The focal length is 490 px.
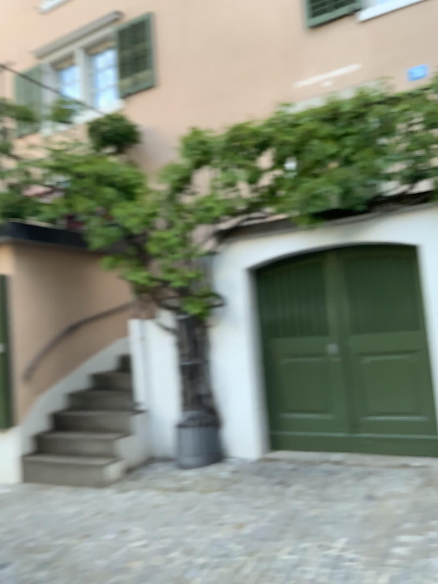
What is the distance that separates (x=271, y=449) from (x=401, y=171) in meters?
2.81

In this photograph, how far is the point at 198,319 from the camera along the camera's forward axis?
16.4ft

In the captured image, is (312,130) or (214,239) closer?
(312,130)

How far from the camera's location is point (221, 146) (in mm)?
4832

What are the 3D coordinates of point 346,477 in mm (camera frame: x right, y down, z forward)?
(1022, 1517, 3918)

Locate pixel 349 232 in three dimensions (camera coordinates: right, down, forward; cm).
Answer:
(117, -47, 439)

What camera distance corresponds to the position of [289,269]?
15.9 ft

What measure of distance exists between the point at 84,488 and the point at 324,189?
350 centimetres

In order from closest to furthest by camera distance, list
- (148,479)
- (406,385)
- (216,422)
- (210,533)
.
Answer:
(210,533)
(406,385)
(148,479)
(216,422)

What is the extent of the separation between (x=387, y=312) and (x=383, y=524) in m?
1.85

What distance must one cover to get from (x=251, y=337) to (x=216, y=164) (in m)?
1.73

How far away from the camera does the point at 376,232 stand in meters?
4.28

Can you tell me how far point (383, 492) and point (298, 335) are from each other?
64.5 inches

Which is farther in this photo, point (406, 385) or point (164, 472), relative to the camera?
point (164, 472)

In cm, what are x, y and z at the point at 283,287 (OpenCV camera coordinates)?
(64, 2, 487)

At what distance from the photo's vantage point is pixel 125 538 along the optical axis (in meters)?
3.42

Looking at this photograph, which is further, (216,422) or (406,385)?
(216,422)

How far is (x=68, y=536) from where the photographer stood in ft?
11.8

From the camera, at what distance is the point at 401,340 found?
4.30 m

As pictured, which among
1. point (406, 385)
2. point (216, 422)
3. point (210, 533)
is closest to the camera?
point (210, 533)

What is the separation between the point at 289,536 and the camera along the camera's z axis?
10.2ft

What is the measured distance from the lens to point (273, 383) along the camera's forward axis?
486 cm

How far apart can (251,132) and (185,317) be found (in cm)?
191
